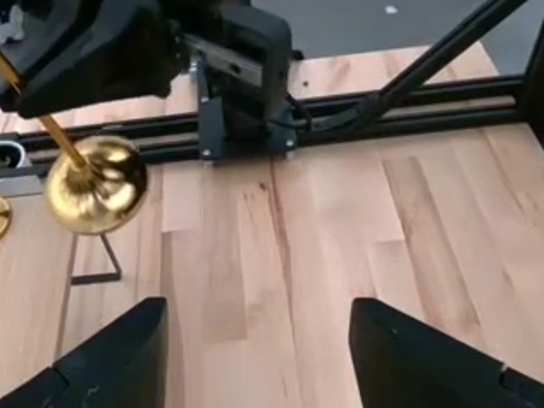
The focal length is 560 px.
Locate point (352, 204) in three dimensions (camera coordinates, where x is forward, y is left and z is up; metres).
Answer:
(0.685, -0.093, -0.001)

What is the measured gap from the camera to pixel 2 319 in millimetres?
425

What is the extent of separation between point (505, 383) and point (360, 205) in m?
0.61

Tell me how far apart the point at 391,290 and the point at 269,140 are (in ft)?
0.84

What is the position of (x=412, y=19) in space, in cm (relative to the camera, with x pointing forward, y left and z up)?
(244.5, -57.8, 76.9)

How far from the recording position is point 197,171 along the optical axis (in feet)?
2.40

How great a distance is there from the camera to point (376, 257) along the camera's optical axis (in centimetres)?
63.1

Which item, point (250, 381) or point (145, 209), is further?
point (145, 209)

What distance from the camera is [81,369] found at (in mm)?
71

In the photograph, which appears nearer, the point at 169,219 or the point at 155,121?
the point at 169,219

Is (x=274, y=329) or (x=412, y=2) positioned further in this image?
(x=412, y=2)

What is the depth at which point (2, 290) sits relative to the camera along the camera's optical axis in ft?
1.46

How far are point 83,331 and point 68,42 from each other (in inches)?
15.48

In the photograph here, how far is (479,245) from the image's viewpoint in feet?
2.09

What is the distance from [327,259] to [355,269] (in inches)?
1.29

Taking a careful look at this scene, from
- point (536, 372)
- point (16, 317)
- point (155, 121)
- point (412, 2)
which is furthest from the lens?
point (412, 2)

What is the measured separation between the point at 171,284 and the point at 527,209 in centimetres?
41.6

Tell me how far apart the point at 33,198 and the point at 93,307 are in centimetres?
15.1

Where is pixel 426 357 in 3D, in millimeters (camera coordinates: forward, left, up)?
(79, -21, -21)

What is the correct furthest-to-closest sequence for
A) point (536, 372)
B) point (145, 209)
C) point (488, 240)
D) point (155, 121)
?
point (155, 121) → point (145, 209) → point (488, 240) → point (536, 372)

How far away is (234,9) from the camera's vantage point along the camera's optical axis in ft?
0.89

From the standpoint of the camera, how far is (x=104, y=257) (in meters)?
0.65

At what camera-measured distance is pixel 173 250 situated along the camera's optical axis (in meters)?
0.65
